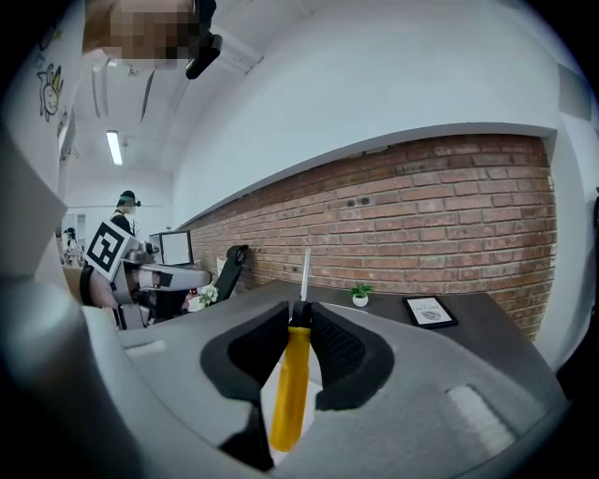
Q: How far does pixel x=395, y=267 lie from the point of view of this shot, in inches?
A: Seen from the camera, pixel x=395, y=267 lies at a depth of 21.8 inches.
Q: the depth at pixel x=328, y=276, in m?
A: Along the camera's viewing axis, pixel x=328, y=276 is 0.755 metres out.
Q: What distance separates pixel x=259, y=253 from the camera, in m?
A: The depth of pixel x=259, y=253 is 1.091 metres.
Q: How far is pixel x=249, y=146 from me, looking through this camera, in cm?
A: From the viewpoint of this photo, pixel x=249, y=146 is 87.0 centimetres away.
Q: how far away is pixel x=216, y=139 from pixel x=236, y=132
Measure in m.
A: The segment joining pixel x=236, y=132 and pixel x=216, y=139 has a length of 0.433 metres.
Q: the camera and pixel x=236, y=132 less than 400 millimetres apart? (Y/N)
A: N
